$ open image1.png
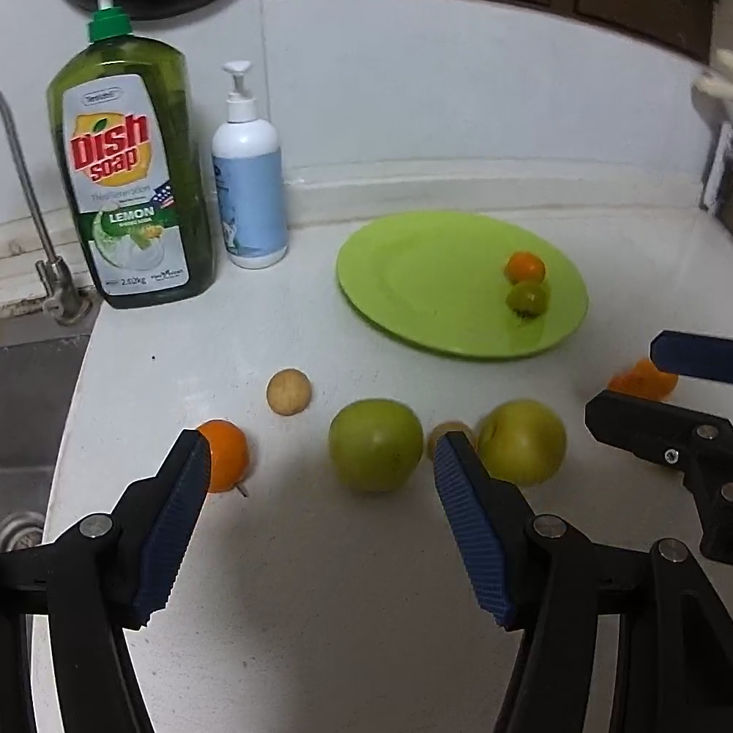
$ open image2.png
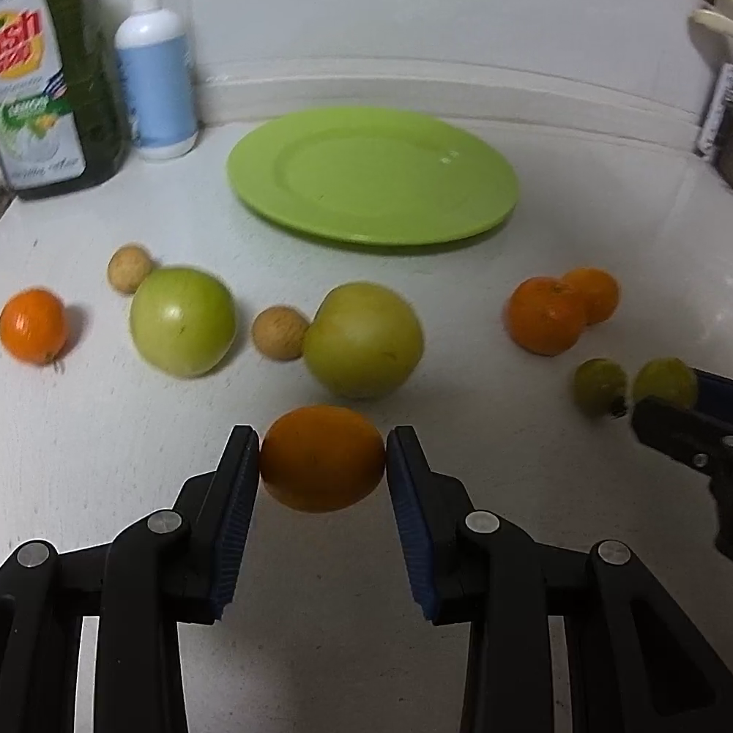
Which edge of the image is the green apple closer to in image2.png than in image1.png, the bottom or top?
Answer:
top
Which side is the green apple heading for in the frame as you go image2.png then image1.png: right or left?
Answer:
right
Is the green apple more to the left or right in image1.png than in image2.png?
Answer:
right
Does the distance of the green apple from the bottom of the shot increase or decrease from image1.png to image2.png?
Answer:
increase
